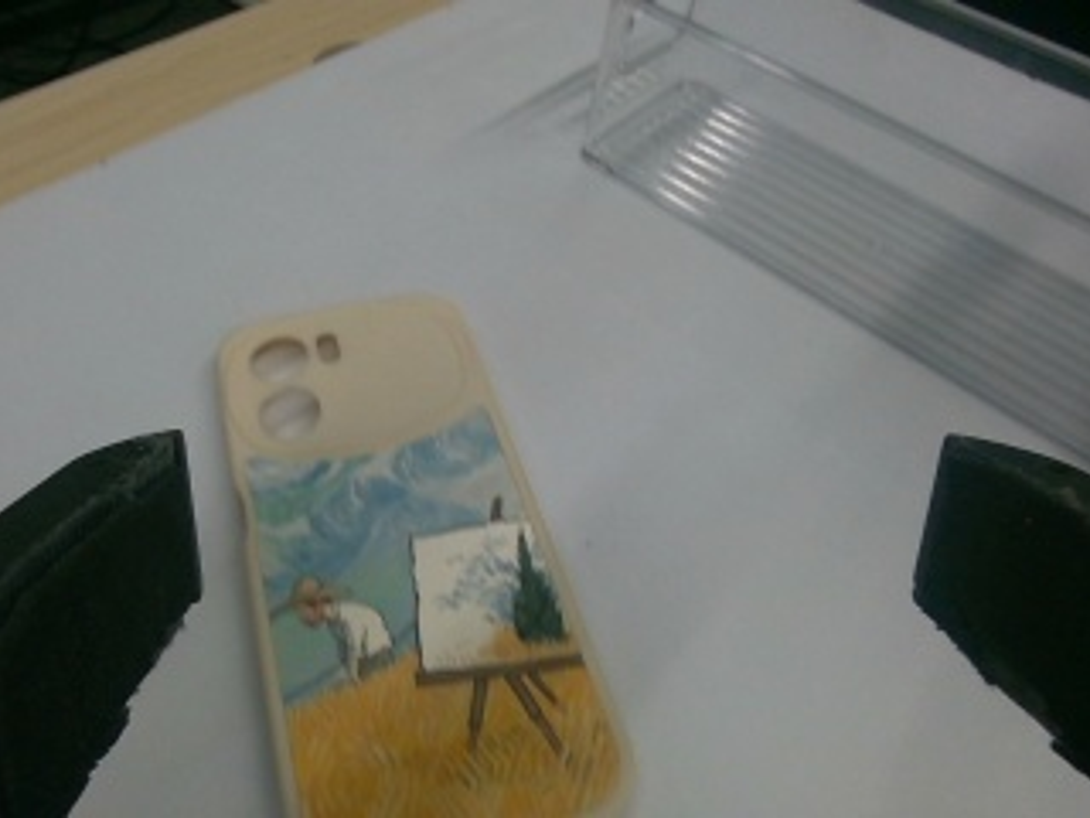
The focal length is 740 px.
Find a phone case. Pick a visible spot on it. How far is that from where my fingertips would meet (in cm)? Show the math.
Where the fingertips would meet: pixel (553, 458), depth: about 11.4 cm
Phone case: pixel (444, 717), depth: about 17.8 cm
Forward = object depth - fingertip depth = 17.8 - 11.4 = 6.4 cm
Right of the fingertips: about -2.1 cm
Down from the fingertips: about 6.7 cm
Total distance = sqrt(forward^2 + right^2 + down^2) = sqrt(6.4^2 + (-2.1)^2 + 6.7^2) = 9.5 cm
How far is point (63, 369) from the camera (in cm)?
23.8
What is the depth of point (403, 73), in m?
0.35
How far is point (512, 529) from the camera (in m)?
0.21
